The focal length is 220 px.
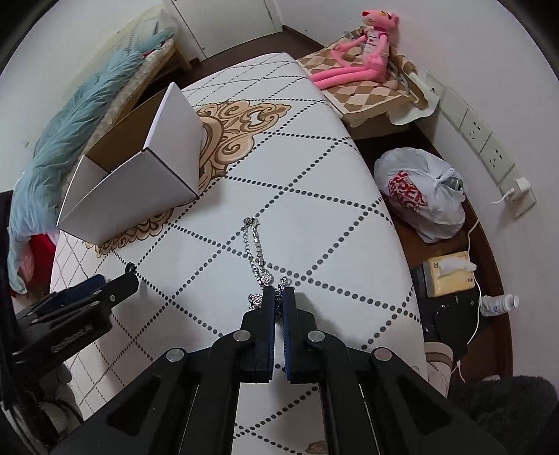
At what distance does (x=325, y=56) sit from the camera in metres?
0.574

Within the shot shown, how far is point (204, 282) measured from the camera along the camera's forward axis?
0.489ft

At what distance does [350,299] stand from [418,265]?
48.8cm

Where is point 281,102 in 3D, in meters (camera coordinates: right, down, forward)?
(0.003, -0.150, 0.204)

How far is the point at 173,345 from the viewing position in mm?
137

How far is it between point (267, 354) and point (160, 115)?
18.0 cm

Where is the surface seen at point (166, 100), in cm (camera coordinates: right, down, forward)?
(-10.1, -12.4, 14.6)

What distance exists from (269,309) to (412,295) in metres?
0.090

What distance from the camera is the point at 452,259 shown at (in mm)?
382

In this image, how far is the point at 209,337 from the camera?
0.133m

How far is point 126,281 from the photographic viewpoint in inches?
5.73

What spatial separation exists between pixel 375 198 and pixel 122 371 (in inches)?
10.74

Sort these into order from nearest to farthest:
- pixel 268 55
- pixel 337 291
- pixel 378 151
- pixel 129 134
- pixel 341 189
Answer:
pixel 337 291
pixel 341 189
pixel 129 134
pixel 268 55
pixel 378 151

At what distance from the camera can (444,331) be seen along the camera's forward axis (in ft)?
1.274

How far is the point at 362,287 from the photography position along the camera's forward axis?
11.9 centimetres

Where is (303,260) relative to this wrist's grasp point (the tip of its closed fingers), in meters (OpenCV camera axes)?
(0.015, -0.023, 0.006)

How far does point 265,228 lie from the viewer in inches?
5.95

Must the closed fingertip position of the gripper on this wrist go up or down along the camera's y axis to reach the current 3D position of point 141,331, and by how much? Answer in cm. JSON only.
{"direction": "down", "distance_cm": 4.5}

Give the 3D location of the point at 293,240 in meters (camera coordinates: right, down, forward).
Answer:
(0.010, 0.002, 0.142)

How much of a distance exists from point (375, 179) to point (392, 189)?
0.344 ft

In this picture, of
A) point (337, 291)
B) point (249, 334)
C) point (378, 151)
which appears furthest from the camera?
point (378, 151)

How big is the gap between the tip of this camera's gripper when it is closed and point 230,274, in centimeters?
3.9

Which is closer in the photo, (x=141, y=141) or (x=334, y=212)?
(x=334, y=212)

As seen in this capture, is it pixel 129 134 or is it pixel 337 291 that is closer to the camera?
pixel 337 291

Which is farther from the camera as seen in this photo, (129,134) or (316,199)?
(129,134)

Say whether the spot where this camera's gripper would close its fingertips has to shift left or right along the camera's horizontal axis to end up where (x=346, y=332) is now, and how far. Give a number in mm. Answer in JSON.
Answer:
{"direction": "right", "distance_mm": 39}

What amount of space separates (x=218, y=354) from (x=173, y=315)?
0.351ft
